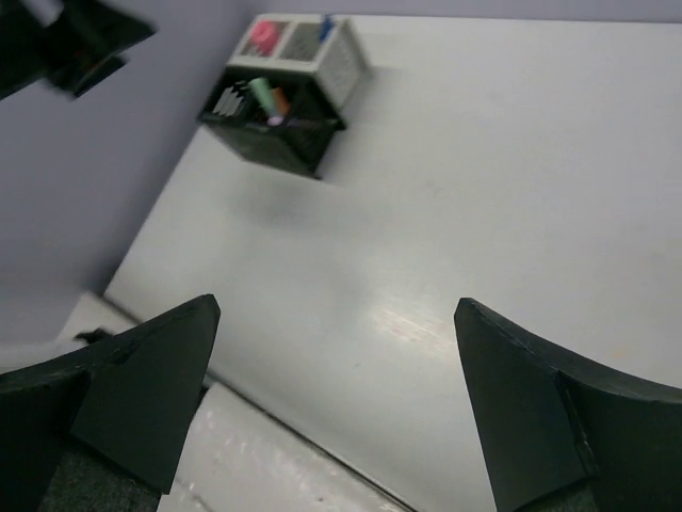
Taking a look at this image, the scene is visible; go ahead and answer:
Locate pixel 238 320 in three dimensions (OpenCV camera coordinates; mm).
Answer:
(-179, 108, 666)

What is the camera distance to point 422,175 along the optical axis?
62.4 centimetres

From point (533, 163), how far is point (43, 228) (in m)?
0.818

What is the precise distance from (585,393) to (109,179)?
0.909 meters

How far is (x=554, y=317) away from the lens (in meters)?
0.486

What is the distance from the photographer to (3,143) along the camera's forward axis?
0.657 metres

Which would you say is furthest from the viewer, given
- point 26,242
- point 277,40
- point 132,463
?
point 26,242

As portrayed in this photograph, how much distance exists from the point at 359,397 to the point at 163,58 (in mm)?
745

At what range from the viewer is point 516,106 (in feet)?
1.975

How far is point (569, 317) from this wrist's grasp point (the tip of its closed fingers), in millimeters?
423

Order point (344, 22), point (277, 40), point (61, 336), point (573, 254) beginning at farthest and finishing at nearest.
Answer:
1. point (61, 336)
2. point (277, 40)
3. point (344, 22)
4. point (573, 254)

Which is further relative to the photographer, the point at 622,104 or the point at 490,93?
the point at 490,93

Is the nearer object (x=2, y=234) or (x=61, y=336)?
(x=2, y=234)

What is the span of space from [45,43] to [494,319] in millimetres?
490

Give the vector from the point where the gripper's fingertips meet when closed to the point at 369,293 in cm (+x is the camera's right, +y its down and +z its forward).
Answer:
(3.3, 3.9, 44.2)

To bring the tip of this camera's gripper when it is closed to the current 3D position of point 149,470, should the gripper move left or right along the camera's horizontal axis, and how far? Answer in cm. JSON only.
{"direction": "left", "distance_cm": 4.4}

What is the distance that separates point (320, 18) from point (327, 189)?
263mm

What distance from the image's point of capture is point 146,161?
0.855 m

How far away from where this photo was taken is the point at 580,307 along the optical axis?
18.83 inches

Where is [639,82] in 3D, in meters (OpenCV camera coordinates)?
(0.380, -0.223, 0.543)

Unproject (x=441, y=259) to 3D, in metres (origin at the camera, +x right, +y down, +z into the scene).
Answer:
(0.123, 0.009, 0.565)

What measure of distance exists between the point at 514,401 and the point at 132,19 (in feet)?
1.704

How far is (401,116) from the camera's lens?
2.224 feet

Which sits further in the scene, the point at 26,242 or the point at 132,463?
the point at 26,242

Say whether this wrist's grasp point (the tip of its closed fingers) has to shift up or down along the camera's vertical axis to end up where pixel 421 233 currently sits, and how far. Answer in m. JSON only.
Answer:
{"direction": "up", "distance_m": 0.047}

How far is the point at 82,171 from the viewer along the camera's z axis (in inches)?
30.04

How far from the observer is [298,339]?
61.0 cm
